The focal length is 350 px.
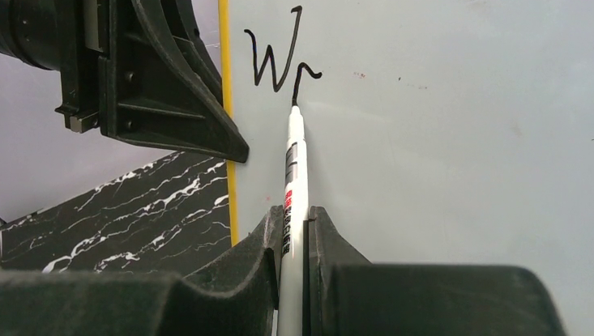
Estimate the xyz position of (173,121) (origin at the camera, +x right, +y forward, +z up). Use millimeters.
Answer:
(-76, 221, 28)

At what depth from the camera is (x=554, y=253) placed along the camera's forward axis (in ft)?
0.528

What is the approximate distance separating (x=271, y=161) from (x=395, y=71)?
0.094 metres

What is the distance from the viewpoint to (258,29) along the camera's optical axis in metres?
0.190

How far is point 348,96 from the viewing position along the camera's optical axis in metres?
0.181

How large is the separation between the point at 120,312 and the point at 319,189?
182 millimetres

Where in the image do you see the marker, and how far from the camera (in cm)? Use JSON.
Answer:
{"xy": [292, 166], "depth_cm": 15.9}

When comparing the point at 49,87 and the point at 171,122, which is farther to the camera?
the point at 49,87

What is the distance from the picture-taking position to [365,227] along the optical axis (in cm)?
20.7

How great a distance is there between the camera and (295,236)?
11.8cm

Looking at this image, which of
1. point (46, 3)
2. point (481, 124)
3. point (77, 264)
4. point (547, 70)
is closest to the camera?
point (547, 70)

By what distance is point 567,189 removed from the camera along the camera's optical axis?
0.488ft

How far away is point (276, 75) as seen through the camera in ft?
0.644

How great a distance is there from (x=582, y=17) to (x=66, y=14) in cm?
22.6

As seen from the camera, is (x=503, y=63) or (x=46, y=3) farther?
(x=46, y=3)

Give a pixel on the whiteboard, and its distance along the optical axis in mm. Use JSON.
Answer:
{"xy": [473, 145], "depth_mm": 160}

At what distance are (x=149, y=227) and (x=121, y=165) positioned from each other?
0.159 m

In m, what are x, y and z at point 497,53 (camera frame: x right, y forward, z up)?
(0.083, 0.140, 0.047)

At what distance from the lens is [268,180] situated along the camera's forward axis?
0.746 ft
